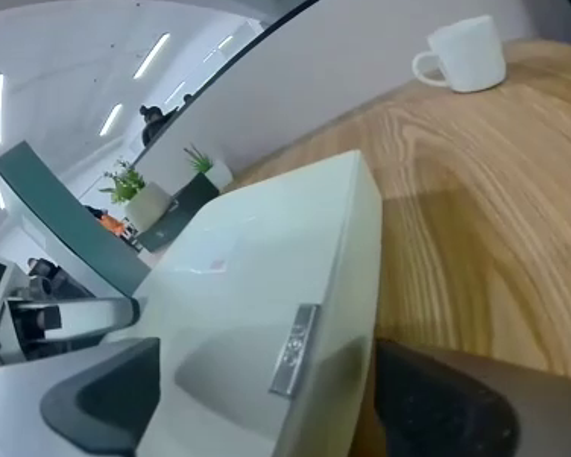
Input: What distance is the box located at x=248, y=271 from the camera at?
[a] 0.06m
[b] 0.24m
[c] 0.12m
[d] 0.47m
Output: [c] 0.12m
Input: What's the range from the camera to point x=325, y=193?
[a] 0.08m
[b] 0.13m
[c] 0.23m
[d] 0.04m
Output: [b] 0.13m
Input: Estimate, in the real 3D scene, the distance from the box located at x=248, y=271 to point x=325, y=193.
[a] 0.06m
[b] 0.04m
Output: [a] 0.06m
